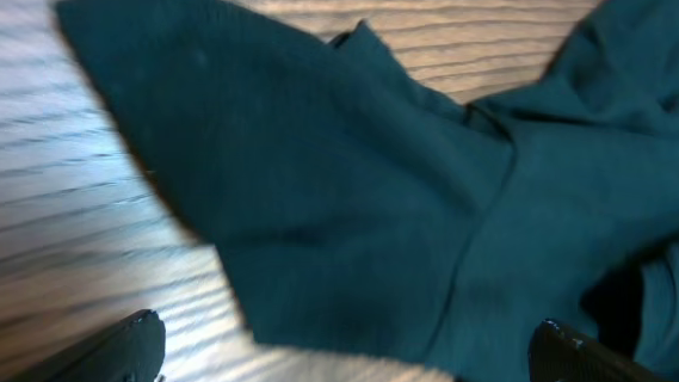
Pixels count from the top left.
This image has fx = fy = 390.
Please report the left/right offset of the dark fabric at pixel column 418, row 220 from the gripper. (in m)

0.031 to the right

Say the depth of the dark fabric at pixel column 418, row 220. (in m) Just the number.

0.172

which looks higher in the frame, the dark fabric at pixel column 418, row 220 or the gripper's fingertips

the dark fabric at pixel column 418, row 220

